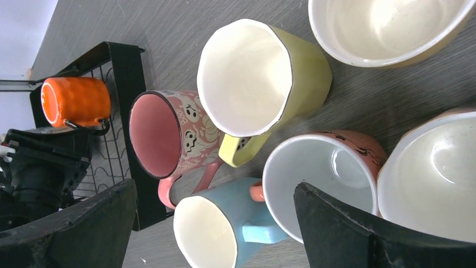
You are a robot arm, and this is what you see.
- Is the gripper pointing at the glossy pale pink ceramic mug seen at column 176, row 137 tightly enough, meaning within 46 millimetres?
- no
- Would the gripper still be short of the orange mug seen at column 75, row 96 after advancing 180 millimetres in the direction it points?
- yes
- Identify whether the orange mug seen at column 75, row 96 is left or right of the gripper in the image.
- left
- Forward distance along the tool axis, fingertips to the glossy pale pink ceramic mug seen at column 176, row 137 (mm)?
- 99 millimetres
